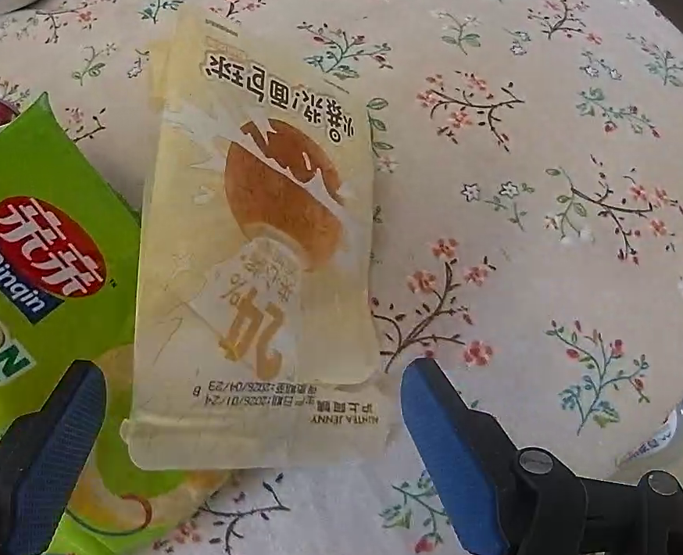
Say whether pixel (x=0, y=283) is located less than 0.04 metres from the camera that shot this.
no

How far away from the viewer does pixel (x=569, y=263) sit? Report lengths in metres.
0.194

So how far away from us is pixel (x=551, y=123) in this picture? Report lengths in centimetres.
22.1

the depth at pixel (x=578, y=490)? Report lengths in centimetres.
7.2

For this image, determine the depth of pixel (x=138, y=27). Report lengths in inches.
9.7

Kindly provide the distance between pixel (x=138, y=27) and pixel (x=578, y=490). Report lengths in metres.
0.305

